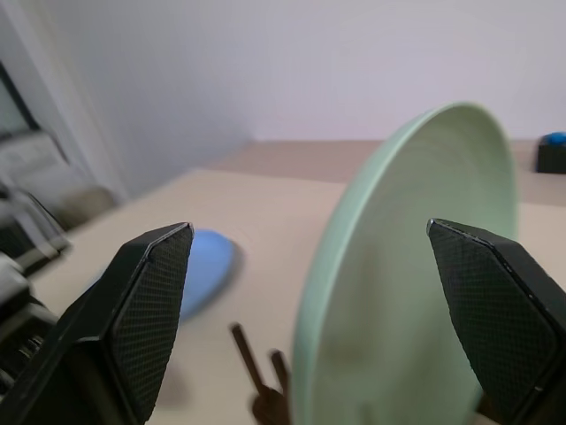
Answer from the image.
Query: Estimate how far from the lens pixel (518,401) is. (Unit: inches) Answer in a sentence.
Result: Along the camera's viewing axis, pixel (518,401) is 2.5 in out.
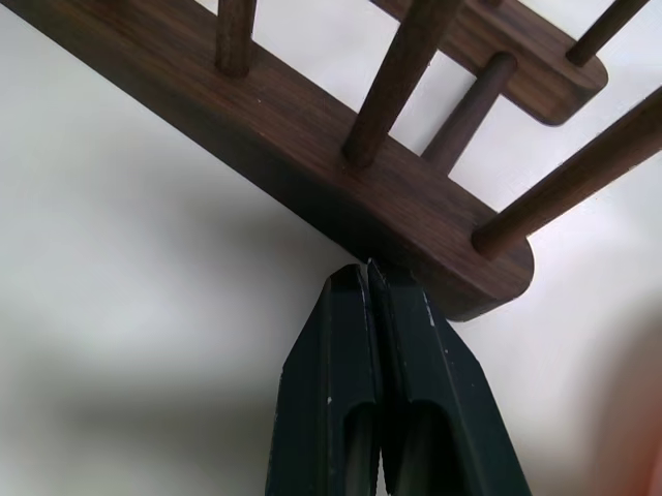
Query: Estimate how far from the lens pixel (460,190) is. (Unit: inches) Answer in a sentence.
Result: Along the camera's viewing axis, pixel (460,190) is 4.0 in out.
